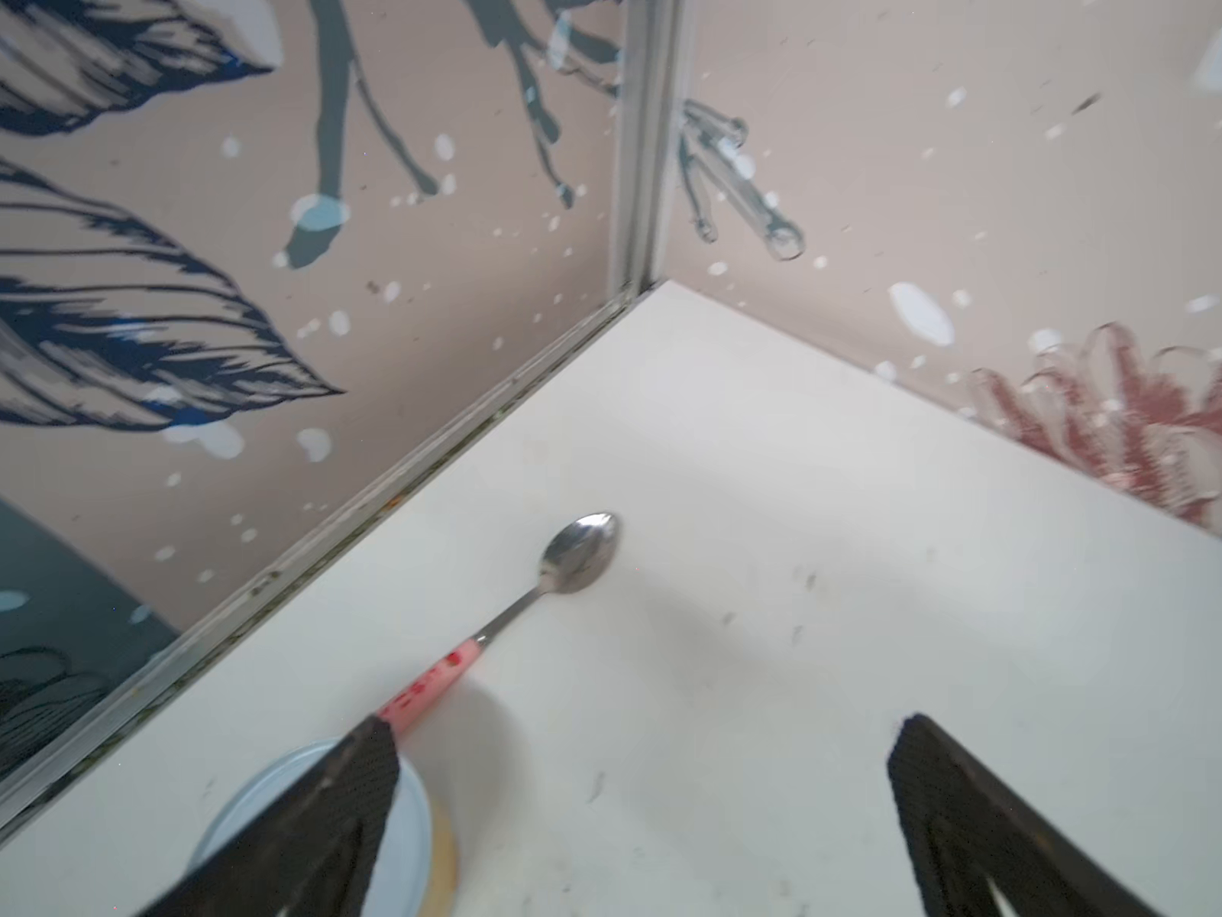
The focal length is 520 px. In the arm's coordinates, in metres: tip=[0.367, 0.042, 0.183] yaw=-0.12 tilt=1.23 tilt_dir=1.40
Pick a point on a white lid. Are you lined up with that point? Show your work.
White lid: at (403, 826)
Where the gripper would land if lowered straight down: (591, 868)
Error right in the image ≈ -0.067 m
Error up in the image ≈ 0.004 m
Image right, in the arm's axes = (cos(yaw), sin(yaw)) = (cos(-0.12), sin(-0.12)) = (0.993, -0.120)
Image up, in the arm's axes = (-sin(yaw), cos(yaw)) = (0.120, 0.993)
Move = error right × image right + error up × image up = -0.067 × (0.993, -0.120) + 0.004 × (0.120, 0.993) = (-0.066, 0.012) m
Goal = tip + move = (0.367, 0.042) + (-0.066, 0.012) = (0.301, 0.054) m
Distance to move = √((-0.066)² + 0.012²) = 0.067 m
Lined up (within 0.02 m)? 0.067 ≥ 0.02, so no
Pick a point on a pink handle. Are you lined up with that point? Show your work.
Pink handle: at (432, 687)
Where the gripper would land if lowered straight down: (591, 868)
Error right in the image ≈ -0.081 m
Error up in the image ≈ 0.064 m
Image right, in the arm's axes = (cos(yaw), sin(yaw)) = (cos(-0.12), sin(-0.12)) = (0.993, -0.120)
Image up, in the arm's axes = (-sin(yaw), cos(yaw)) = (0.120, 0.993)
Move = error right × image right + error up × image up = -0.081 × (0.993, -0.120) + 0.064 × (0.120, 0.993) = (-0.073, 0.073) m
Goal = tip + move = (0.367, 0.042) + (-0.073, 0.073) = (0.294, 0.115) m
Distance to move = √((-0.073)² + 0.073²) = 0.103 m
Lined up (within 0.02 m)? 0.103 ≥ 0.02, so no
